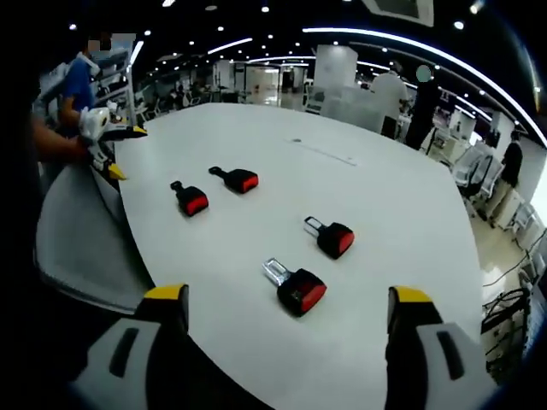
Query: Is point x=273, y=313 more remote from the camera than point x=319, y=61? Yes or no?
Result: no
Query: Please report the distance between the lens and point x=273, y=155. [m] Roughly is fine.
Result: around 0.53 m
Query: does the camera sit more than 0.3 m from point x=287, y=196
Yes or no?
Result: yes
